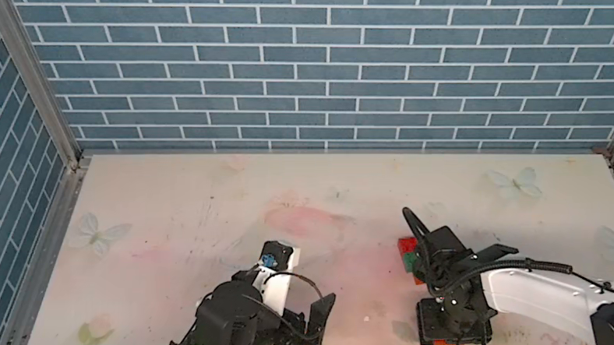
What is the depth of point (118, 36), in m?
1.05
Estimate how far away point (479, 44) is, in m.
1.07
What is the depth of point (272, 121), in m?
1.21
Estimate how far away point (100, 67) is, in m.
1.10
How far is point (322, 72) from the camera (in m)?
1.11
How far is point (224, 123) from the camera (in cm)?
121.3
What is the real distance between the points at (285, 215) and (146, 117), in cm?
36.5
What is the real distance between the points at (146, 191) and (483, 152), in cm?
73.6
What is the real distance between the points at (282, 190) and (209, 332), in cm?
57.8
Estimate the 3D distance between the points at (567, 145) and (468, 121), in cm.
24.5
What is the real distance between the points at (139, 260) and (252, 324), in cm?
50.7
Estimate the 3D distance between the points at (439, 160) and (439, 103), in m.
0.13
